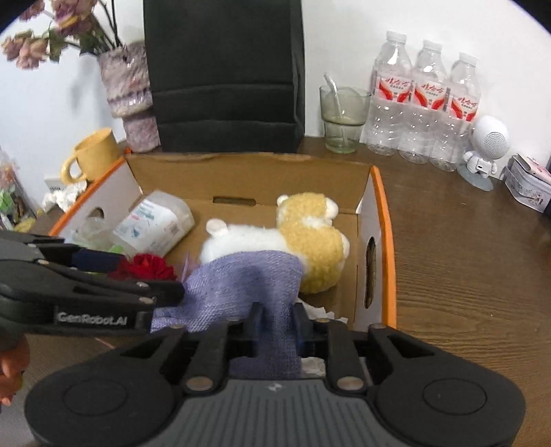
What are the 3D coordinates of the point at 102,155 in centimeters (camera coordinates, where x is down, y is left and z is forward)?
(-17.6, 33.1, 38.2)

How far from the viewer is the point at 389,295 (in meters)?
0.142

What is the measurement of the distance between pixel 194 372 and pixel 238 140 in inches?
15.16

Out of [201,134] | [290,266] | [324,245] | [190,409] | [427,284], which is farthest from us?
[201,134]

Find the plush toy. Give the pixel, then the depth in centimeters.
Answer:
[309,237], 19.1 centimeters

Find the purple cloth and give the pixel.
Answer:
[248, 275]

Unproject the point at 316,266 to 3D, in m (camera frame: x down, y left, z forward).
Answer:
(0.014, -0.029, 0.186)

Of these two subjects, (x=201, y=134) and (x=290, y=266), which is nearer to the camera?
(x=290, y=266)

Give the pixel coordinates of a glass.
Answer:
[342, 117]

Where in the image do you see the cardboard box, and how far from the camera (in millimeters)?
[376, 213], 208 millimeters

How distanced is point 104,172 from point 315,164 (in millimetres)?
409

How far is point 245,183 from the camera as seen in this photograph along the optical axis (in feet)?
0.967

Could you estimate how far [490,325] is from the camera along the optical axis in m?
0.186

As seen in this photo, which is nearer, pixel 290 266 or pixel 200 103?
pixel 290 266

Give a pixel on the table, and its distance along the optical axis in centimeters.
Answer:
[464,275], 23.0 centimeters

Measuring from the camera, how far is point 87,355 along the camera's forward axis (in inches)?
7.19

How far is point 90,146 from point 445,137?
636 millimetres

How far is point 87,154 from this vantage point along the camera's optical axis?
36.0 cm

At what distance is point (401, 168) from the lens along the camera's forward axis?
0.377m

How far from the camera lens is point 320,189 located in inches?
10.94

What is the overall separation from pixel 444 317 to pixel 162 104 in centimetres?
49.9

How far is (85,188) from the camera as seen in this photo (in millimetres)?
378
